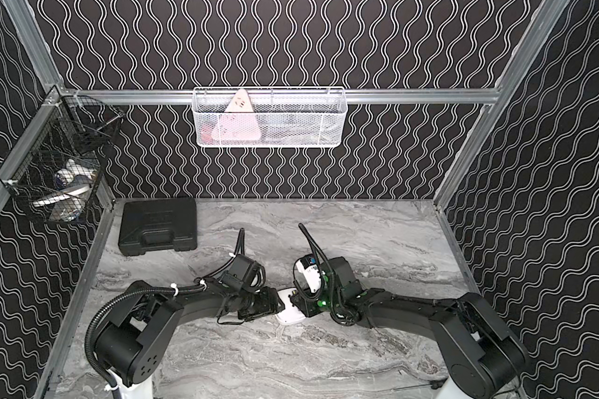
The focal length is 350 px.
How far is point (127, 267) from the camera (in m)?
1.061
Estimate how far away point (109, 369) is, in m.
0.532
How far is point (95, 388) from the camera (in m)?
0.841
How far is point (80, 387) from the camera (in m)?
0.841
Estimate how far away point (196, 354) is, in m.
0.887
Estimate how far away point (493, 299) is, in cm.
99.2
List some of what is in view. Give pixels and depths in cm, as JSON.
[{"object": "silver items in black basket", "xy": [71, 182], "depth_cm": 87.7}, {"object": "pink triangular card", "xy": [238, 122], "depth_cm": 88.2}]
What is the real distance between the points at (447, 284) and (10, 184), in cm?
113.3
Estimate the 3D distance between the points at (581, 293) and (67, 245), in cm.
125.6
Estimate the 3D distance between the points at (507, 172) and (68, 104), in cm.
120.4
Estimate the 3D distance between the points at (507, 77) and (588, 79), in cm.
22.1
